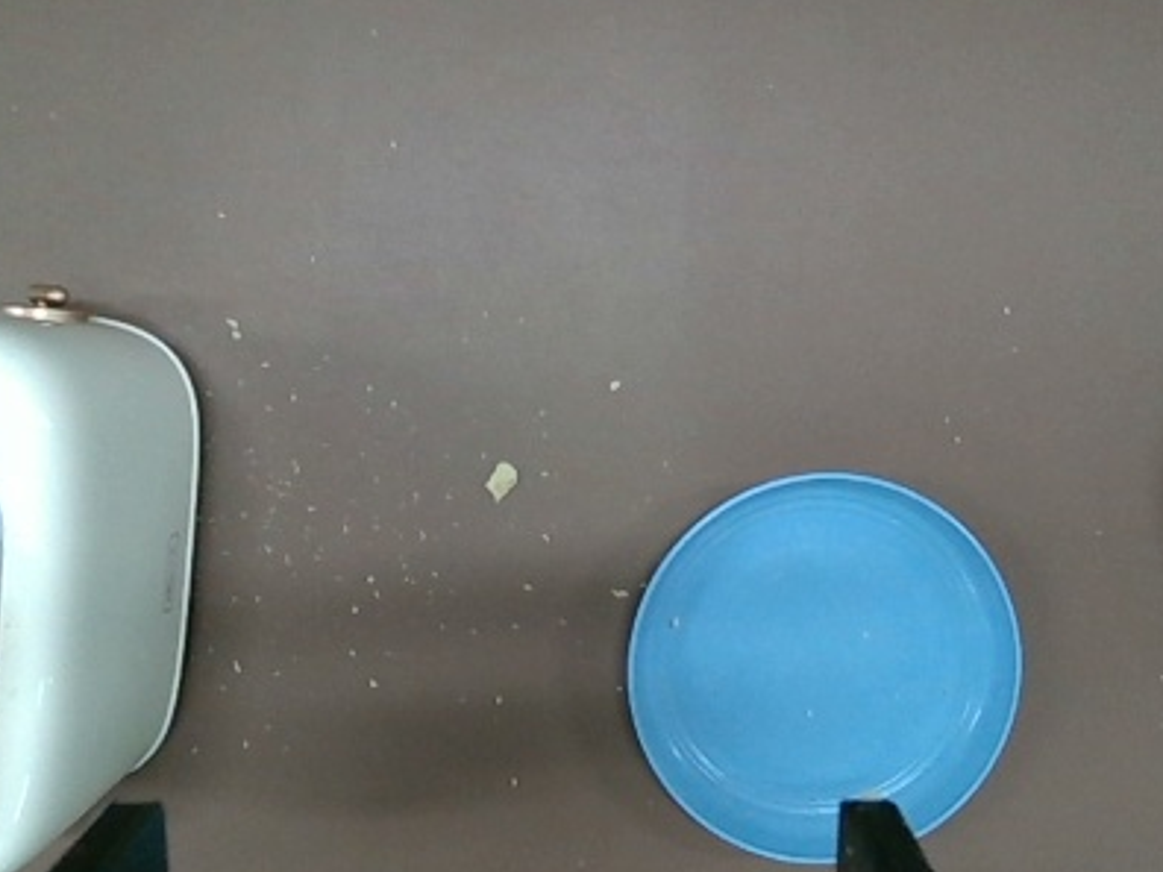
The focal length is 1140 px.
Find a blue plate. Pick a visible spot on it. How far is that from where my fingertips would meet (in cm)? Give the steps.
Where the fingertips would meet: pixel (506, 824), depth ≈ 16.4 cm
Blue plate: pixel (823, 638), depth ≈ 58.5 cm
Forward = object depth - fingertip depth = 58.5 - 16.4 = 42.1 cm
Right of the fingertips ≈ 13.7 cm
Down from the fingertips ≈ 6.4 cm
Total distance = √(forward² + right² + down²) = √(42.1² + 13.7² + 6.4²) = 44.7 cm
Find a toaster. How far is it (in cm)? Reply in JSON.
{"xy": [48, 412], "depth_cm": 42.3}
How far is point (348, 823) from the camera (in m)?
0.589
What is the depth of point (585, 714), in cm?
58.9
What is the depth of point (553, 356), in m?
0.582
